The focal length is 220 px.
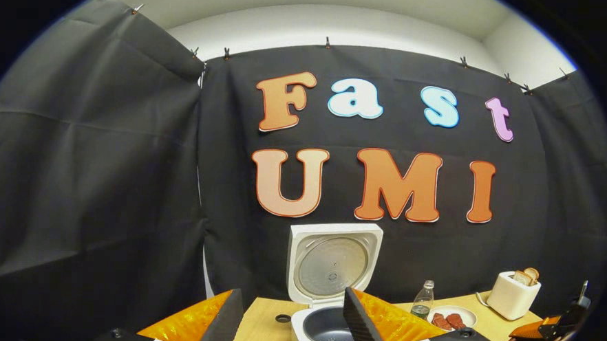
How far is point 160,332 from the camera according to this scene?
60 millimetres

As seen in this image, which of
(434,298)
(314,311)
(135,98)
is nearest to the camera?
(314,311)

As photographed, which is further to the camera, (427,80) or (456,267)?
(427,80)

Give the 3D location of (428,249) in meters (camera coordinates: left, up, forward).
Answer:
(-0.526, -0.345, 0.750)

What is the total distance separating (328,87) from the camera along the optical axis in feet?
3.00

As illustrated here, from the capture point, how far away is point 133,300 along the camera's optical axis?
429 mm

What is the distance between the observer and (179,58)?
31.18 inches

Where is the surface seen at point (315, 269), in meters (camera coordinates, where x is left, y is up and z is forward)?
(-0.030, -0.257, 0.457)

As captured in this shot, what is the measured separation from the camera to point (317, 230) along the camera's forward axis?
1.449 ft

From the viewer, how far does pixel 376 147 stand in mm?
843

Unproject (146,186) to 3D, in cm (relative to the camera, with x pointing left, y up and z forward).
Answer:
(54.1, -4.1, 61.9)

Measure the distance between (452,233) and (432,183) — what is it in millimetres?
260

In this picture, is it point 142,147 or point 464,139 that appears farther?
point 464,139

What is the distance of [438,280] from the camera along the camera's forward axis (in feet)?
2.35

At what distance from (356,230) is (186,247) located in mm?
721

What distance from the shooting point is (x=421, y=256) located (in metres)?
0.75

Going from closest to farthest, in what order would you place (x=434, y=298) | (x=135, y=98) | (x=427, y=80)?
(x=135, y=98), (x=434, y=298), (x=427, y=80)

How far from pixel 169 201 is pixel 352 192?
2.339 ft

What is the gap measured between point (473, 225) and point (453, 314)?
0.44 metres

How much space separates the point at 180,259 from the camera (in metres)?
0.72

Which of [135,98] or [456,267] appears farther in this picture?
[456,267]

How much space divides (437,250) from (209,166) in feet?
3.57

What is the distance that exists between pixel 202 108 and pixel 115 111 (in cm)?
51.2
